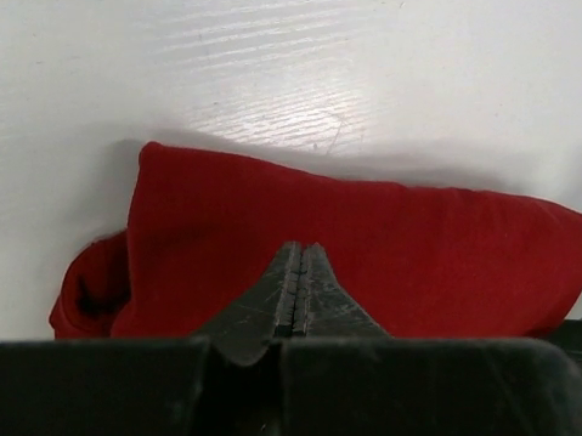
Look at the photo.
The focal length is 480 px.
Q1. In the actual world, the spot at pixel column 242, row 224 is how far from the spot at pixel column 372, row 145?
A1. 8.1 centimetres.

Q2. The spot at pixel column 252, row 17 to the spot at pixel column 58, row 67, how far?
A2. 6.9 centimetres.

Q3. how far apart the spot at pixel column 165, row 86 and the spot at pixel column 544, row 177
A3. 24.6 centimetres.

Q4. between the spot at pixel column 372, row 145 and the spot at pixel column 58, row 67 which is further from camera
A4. The spot at pixel column 372, row 145.

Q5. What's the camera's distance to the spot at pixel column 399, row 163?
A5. 23.8 centimetres.

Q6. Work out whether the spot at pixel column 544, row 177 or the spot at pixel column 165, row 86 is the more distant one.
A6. The spot at pixel column 544, row 177.

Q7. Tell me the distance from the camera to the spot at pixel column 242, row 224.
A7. 18.2 centimetres.

